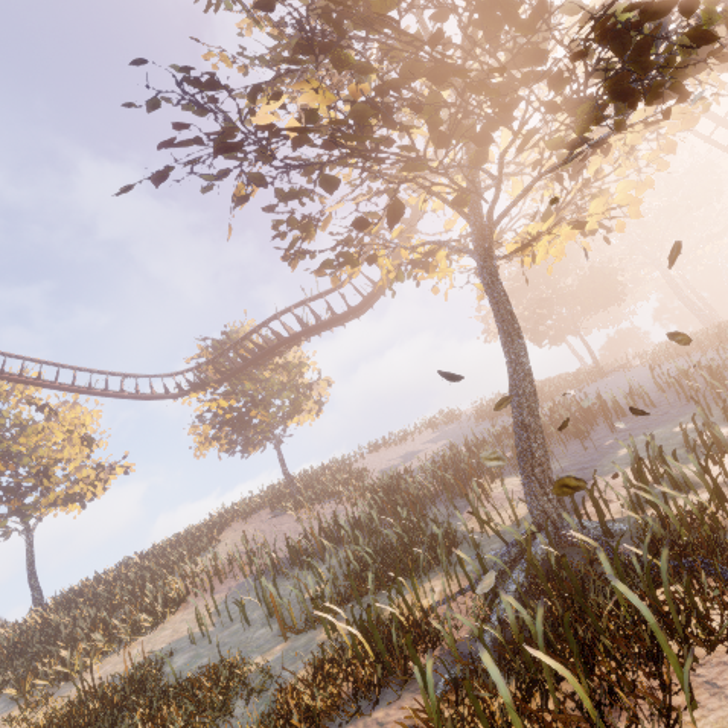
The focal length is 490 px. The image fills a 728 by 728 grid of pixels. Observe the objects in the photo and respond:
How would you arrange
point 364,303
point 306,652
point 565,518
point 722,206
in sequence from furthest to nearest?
1. point 722,206
2. point 364,303
3. point 306,652
4. point 565,518

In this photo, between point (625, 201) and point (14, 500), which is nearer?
point (625, 201)

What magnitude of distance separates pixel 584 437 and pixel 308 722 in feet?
41.8

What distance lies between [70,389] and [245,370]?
1032 centimetres

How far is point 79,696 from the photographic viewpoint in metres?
12.0

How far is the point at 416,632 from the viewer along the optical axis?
7.90m

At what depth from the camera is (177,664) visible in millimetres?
12213

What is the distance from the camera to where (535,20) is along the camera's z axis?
18.1 ft

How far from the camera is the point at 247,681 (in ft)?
30.3

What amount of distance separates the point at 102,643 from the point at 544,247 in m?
18.0

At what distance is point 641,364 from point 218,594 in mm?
28172

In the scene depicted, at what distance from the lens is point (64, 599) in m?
26.7

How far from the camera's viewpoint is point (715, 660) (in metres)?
4.53

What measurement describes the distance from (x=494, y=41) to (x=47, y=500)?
3091cm

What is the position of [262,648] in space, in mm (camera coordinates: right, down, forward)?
(-2115, 5924, 10680)

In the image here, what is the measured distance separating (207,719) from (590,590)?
607 cm

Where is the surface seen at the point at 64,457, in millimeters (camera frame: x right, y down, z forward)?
(-17272, 5297, 28870)

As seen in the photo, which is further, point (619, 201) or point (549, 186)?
point (549, 186)

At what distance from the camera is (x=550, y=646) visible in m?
5.28

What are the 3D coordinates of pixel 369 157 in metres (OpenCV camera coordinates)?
(0.08, -2.90, 6.65)

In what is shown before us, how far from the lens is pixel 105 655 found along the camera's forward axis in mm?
16249

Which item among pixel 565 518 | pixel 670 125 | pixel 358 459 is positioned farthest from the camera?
pixel 358 459
